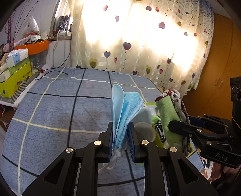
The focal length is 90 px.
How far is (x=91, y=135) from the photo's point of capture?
250 mm

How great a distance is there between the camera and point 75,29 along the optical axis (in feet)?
1.283

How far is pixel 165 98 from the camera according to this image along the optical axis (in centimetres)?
12.0

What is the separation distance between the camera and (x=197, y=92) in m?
0.798

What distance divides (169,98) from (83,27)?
25.48 inches

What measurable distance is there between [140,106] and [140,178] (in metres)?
0.204

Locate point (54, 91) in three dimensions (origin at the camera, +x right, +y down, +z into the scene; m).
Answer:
(-0.293, -0.045, 0.339)

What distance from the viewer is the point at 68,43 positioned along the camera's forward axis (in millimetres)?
518

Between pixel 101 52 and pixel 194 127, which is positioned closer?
pixel 194 127

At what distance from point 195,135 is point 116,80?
1.699 ft

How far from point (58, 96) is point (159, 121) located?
0.405 meters

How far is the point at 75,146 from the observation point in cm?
20.7

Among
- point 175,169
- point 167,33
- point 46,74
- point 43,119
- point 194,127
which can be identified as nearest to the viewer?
point 175,169

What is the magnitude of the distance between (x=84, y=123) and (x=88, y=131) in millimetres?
34

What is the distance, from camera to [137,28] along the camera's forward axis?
0.523 meters

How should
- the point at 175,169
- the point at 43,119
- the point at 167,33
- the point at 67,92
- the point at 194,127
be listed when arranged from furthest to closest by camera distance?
the point at 167,33 → the point at 67,92 → the point at 43,119 → the point at 194,127 → the point at 175,169

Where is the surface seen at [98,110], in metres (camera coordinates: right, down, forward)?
(-0.081, 0.032, 0.335)

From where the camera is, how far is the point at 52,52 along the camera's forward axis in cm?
51.8

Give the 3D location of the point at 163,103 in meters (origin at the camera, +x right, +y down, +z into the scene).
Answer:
(0.063, 0.003, 0.122)

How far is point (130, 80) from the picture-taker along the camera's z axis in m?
0.604

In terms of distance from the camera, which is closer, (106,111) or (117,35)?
(106,111)

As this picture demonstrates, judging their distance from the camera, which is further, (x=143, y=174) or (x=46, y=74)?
(x=46, y=74)

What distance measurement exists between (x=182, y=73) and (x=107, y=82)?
0.826 metres
